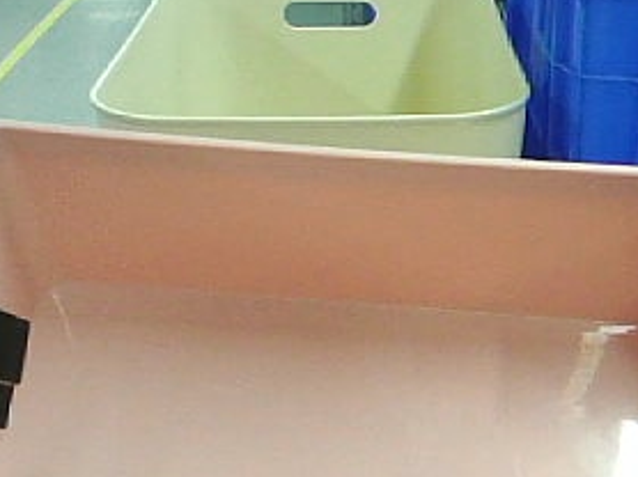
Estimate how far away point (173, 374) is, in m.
0.493
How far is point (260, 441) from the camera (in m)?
0.477
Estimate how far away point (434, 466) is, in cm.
47.4
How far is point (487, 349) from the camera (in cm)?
50.9
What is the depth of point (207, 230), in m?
0.486
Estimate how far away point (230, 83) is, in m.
0.959
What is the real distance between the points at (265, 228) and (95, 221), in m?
0.073
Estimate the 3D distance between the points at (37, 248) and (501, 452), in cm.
22.0
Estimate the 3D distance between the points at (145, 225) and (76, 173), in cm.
3.9
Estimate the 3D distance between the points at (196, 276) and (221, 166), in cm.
7.8
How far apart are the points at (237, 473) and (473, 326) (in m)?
0.127
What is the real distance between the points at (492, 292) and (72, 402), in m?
0.190
